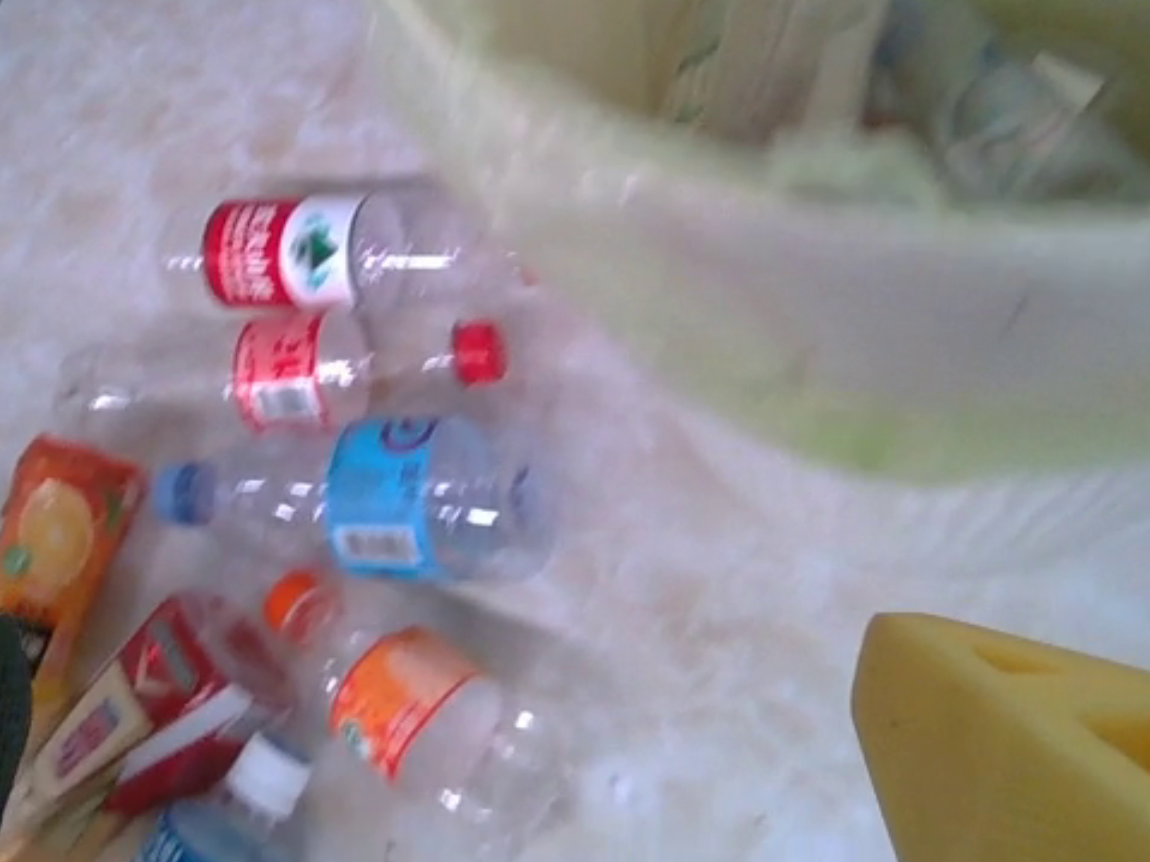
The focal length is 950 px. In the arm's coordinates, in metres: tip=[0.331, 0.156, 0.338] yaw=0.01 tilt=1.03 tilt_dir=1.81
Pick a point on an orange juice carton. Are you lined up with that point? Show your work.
Orange juice carton: at (54, 548)
Going straight down, the gripper lands at: (746, 806)
Offset right in the picture ~ -0.303 m
Offset up in the picture ~ 0.118 m
Picture right, in the arm's axes = (cos(yaw), sin(yaw)) = (cos(0.01), sin(0.01)) = (1.000, 0.010)
Picture up, in the arm's axes = (-sin(yaw), cos(yaw)) = (-0.010, 1.000)
Move = offset right * picture right + offset up * picture up = -0.303 * (1.000, 0.010) + 0.118 * (-0.010, 1.000) = (-0.304, 0.115) m
Target = tip + move = (0.331, 0.156) + (-0.304, 0.115) = (0.027, 0.271) m
Length of the move = sqrt((-0.304)**2 + 0.115**2) = 0.325 m
Lined up (within 0.02 m)? 0.325 >= 0.02, so no
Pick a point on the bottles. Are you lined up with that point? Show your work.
Bottles: at (385, 500)
Going straight down, the gripper lands at: (746, 806)
Offset right in the picture ~ -0.118 m
Offset up in the picture ~ 0.112 m
Picture right, in the arm's axes = (cos(yaw), sin(yaw)) = (cos(0.01), sin(0.01)) = (1.000, 0.010)
Picture up, in the arm's axes = (-sin(yaw), cos(yaw)) = (-0.010, 1.000)
Move = offset right * picture right + offset up * picture up = -0.118 * (1.000, 0.010) + 0.112 * (-0.010, 1.000) = (-0.119, 0.111) m
Target = tip + move = (0.331, 0.156) + (-0.119, 0.111) = (0.212, 0.267) m
Length of the move = sqrt((-0.119)**2 + 0.111**2) = 0.163 m
Lined up (within 0.02 m)? 0.163 >= 0.02, so no
